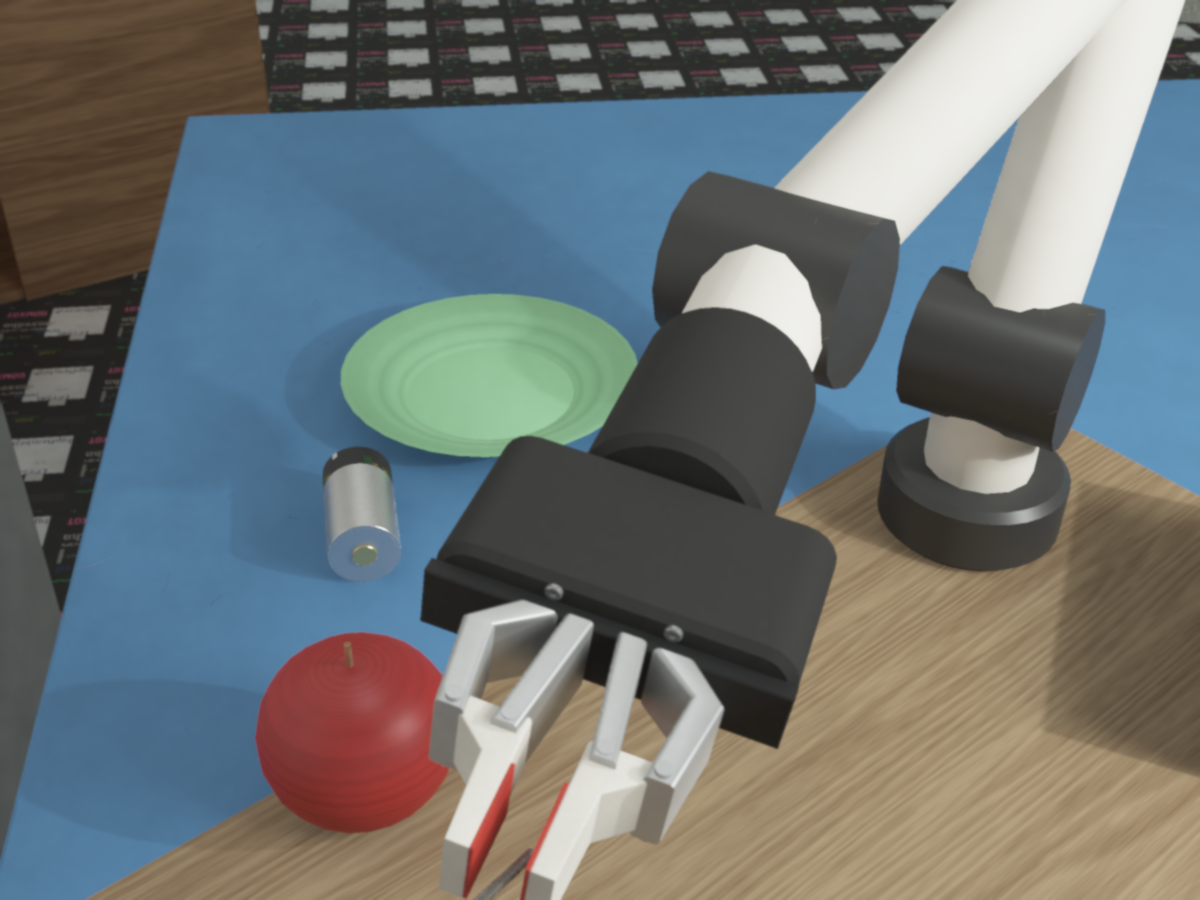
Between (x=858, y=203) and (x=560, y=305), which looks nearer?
(x=858, y=203)

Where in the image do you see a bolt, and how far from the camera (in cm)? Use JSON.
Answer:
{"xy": [505, 876], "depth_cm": 33.2}

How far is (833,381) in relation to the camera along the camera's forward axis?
0.526 m

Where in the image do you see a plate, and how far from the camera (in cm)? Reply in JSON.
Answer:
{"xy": [486, 373], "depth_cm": 78.8}

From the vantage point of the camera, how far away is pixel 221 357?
804 millimetres

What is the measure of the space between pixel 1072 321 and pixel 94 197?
1.906 m

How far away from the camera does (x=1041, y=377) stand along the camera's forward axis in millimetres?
603

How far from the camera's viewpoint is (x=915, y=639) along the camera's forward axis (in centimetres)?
62.9

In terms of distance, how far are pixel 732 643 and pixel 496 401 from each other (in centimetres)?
40.8

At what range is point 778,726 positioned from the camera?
0.379 meters

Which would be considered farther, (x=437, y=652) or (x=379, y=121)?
(x=379, y=121)

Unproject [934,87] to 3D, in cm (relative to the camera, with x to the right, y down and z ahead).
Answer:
(12.7, -13.8, 54.3)

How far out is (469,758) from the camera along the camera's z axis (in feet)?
1.165

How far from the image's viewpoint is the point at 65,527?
1794 millimetres

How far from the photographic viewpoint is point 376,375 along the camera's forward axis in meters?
0.770

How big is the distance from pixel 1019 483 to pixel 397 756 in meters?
0.320

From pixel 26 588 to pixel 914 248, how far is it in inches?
32.01

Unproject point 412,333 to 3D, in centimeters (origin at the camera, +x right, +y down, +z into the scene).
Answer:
(-10.5, -6.5, 80.3)
